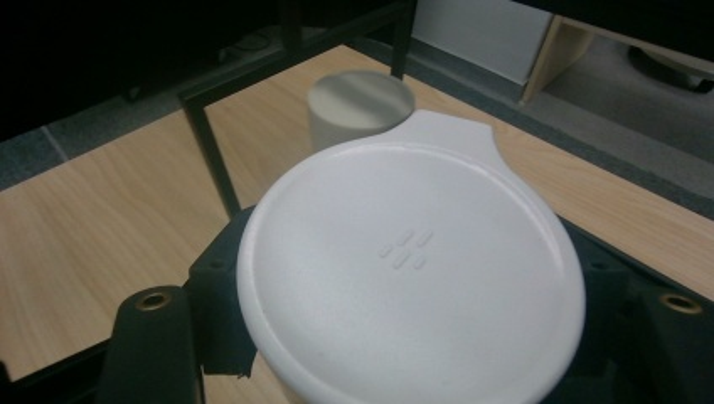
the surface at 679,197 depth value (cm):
126
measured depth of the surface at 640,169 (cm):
136
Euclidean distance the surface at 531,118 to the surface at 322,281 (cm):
170
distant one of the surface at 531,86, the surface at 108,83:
surface at 531,86
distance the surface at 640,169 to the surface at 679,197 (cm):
16
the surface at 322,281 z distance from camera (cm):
7
